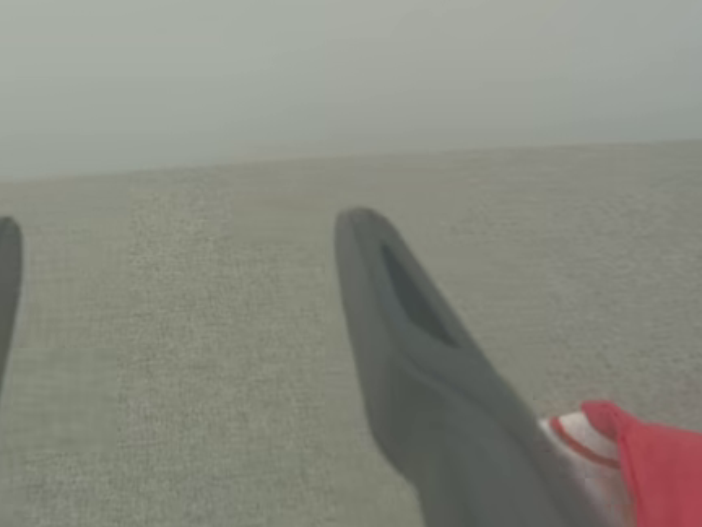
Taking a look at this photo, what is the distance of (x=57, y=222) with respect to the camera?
405 millimetres

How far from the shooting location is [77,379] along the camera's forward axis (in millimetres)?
307

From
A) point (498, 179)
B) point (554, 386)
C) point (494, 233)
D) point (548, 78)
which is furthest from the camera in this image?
point (548, 78)

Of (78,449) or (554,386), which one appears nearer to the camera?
(78,449)

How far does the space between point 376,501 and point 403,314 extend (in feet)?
0.65

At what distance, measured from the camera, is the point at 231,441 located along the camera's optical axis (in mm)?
288

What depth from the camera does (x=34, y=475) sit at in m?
0.27

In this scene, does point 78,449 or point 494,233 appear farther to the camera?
point 494,233

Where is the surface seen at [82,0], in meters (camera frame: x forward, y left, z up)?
(0.545, 0.195, 0.191)

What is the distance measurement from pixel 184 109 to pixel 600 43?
0.34 m

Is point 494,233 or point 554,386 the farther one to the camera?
point 494,233

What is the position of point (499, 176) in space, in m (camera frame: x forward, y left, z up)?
(0.473, -0.083, 0.051)

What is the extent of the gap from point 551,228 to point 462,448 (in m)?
0.36

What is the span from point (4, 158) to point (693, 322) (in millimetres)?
493

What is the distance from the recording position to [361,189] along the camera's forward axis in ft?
1.48

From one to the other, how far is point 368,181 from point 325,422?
19.2 centimetres

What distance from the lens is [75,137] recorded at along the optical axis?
60.6 cm

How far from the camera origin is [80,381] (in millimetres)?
305

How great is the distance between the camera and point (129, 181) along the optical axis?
453 millimetres

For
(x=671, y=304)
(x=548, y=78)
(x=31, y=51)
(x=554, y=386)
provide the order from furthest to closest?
(x=548, y=78), (x=31, y=51), (x=671, y=304), (x=554, y=386)

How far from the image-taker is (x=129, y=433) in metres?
0.29

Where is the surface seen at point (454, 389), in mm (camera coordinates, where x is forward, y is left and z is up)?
(79, -9, -12)

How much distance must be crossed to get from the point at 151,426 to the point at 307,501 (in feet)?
0.21
